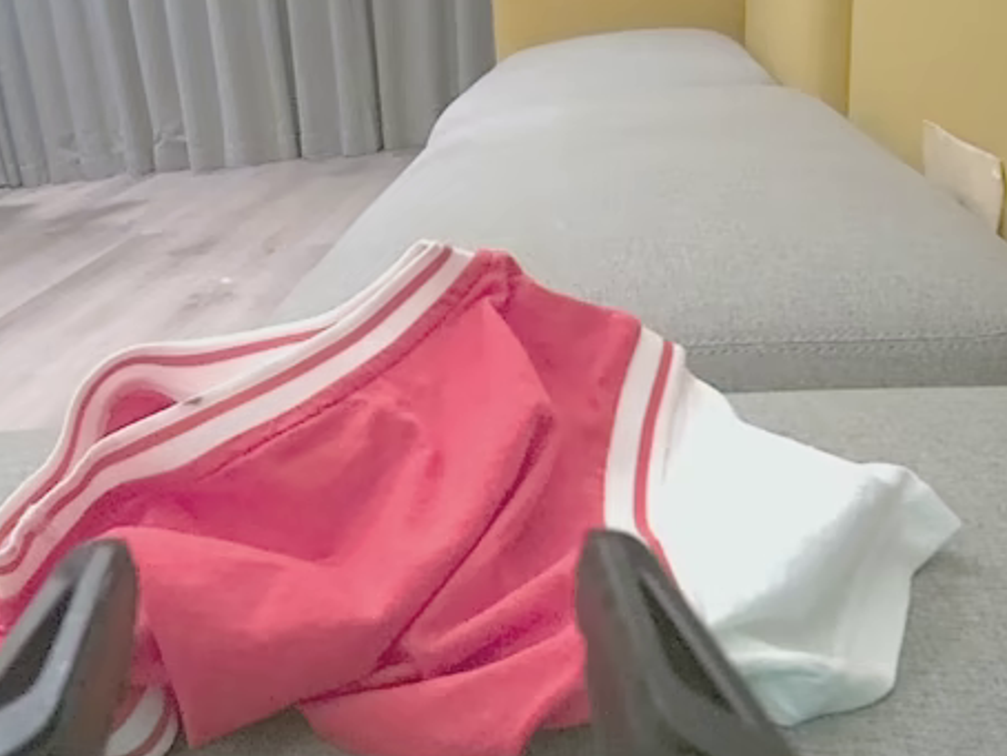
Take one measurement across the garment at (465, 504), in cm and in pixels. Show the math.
Actual size ≈ 26.9 cm
Opposite edges: (5, 504), (941, 504)
Apparent size = 941 - 5 = 936 px
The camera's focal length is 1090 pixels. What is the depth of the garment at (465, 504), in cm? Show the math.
Distance = focal length × actual size / apparent size = 1090 × 26.9 / 936 = 31.3 cm
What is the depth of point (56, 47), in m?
3.996
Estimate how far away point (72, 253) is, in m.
2.908
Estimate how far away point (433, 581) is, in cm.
27.1
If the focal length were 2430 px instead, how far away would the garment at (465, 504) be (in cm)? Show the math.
Distance = focal length × actual size / apparent size = 2430 × 26.9 / 936 = 69.8 cm
